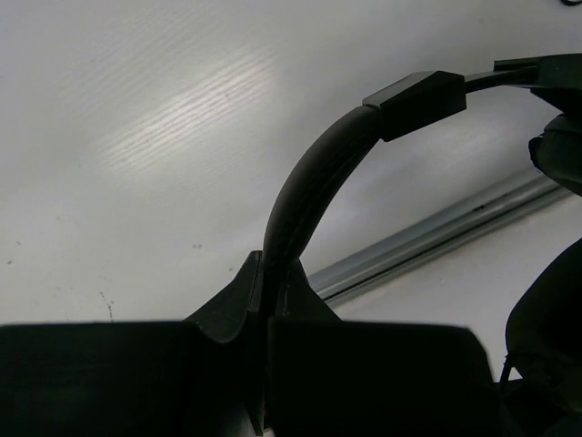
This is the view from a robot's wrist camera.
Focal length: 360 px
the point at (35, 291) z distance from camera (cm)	36
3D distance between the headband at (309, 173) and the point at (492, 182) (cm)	29
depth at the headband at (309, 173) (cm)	11
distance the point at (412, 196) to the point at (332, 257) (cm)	10
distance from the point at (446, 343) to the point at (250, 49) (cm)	29
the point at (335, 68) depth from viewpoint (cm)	29
